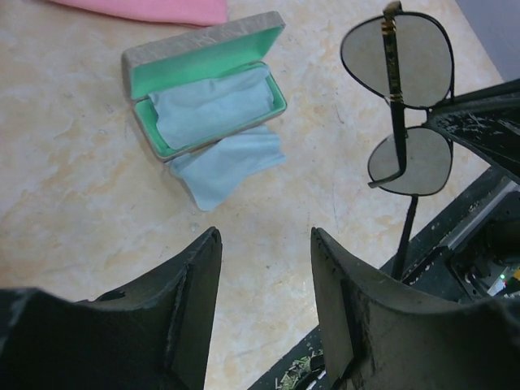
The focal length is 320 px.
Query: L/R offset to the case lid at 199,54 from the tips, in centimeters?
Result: left: 6.2 centimeters
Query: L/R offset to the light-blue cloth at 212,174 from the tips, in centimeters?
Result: left: 5.6 centimeters
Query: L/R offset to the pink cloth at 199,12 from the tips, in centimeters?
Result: left: 7.6 centimeters
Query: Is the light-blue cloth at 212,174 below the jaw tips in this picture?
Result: no
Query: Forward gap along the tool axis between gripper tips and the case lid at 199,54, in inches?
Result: 7.8 inches
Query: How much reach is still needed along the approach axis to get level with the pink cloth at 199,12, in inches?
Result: 11.8 inches
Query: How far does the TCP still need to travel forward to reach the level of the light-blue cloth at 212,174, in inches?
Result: 5.7 inches
